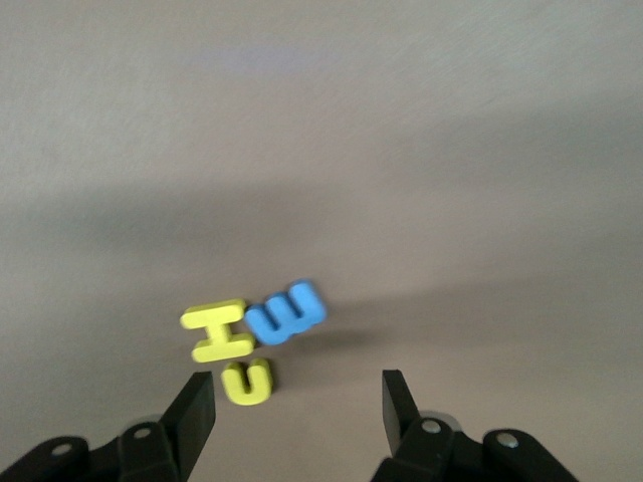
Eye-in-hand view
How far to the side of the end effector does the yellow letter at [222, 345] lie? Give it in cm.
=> 4.1 to the left
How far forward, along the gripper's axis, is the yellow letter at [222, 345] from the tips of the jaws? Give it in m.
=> 0.039
